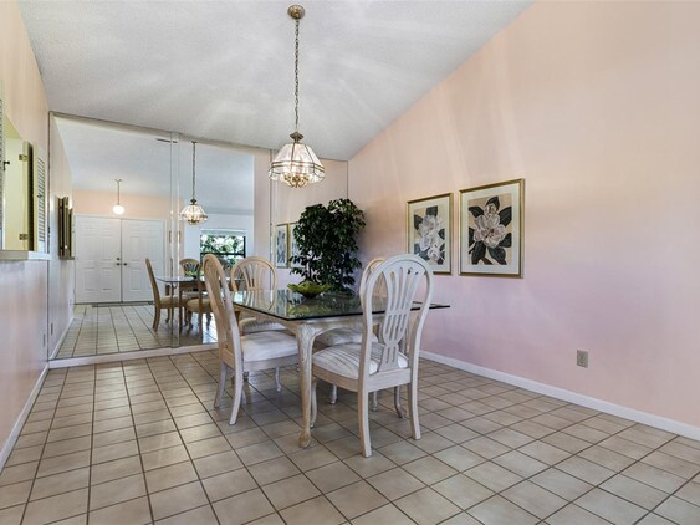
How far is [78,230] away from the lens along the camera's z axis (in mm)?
4785

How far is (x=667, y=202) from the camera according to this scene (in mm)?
2301

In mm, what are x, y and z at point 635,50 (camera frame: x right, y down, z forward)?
(1798, -1331, 2434)

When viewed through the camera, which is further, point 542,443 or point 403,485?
point 542,443

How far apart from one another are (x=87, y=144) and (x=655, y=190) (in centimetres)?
529

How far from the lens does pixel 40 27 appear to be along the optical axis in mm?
2847

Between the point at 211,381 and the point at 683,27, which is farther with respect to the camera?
the point at 211,381

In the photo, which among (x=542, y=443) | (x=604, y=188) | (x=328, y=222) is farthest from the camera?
(x=328, y=222)

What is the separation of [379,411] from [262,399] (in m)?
0.86

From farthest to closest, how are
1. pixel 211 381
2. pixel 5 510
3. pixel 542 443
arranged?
pixel 211 381, pixel 542 443, pixel 5 510

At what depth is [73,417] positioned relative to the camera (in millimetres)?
2641

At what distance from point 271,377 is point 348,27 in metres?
2.91

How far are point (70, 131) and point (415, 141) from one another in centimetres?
357

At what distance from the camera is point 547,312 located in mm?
2963

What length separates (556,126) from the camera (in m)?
2.88

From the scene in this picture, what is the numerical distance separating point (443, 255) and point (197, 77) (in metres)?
2.75

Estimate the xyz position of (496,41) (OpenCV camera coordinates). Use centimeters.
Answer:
(124, -186, 331)

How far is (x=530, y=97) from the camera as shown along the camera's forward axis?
3053mm

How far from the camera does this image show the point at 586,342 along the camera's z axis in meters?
2.72

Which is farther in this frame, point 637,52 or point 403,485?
point 637,52

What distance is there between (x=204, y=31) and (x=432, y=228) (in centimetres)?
255

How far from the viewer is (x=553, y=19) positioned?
9.50ft

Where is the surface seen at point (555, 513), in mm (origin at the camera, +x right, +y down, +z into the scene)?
(835, 1018, 1589)
